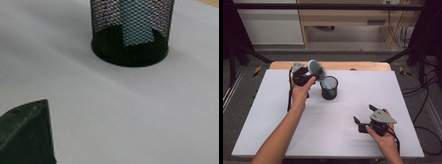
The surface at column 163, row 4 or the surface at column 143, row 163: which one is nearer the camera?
the surface at column 143, row 163
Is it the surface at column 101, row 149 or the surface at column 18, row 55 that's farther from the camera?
the surface at column 18, row 55
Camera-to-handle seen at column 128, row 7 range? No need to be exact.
approximately 26 centimetres
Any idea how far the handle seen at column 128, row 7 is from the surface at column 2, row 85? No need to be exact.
approximately 13 centimetres
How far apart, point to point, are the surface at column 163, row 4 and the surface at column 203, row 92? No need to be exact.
approximately 9 centimetres
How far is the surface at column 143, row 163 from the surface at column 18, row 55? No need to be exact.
approximately 17 centimetres
